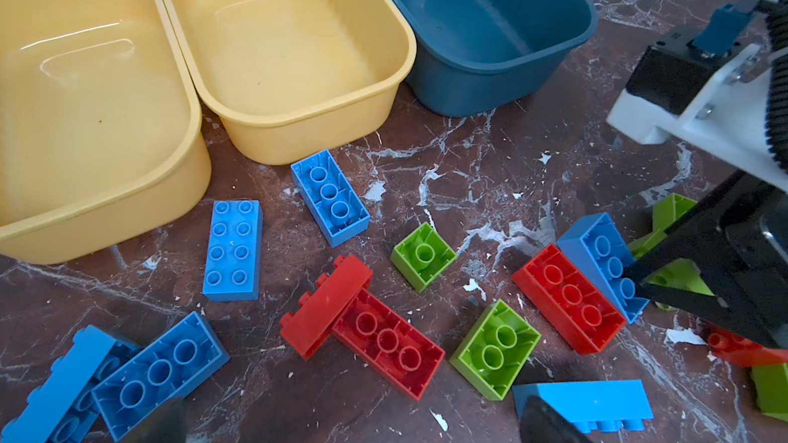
In the frame, the red lego located at <573, 305> relative to the blue brick located at <43, 435> is on the right.
Since the blue lego located at <339, 211> won't move, the red lego located at <573, 305> must go to the left in the image to meet it.
The answer for where the red lego located at <573, 305> is vertically in the image relative to the blue lego located at <339, 211> is down.
